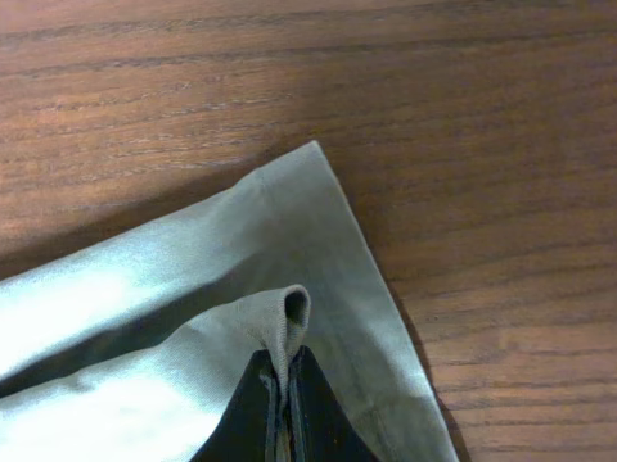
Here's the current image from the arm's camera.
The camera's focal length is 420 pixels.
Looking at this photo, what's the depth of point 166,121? 12.7 centimeters.
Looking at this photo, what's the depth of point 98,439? 12.9 centimeters.
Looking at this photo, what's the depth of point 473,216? 12.5 centimeters.
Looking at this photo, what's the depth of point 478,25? 12.1 centimeters.
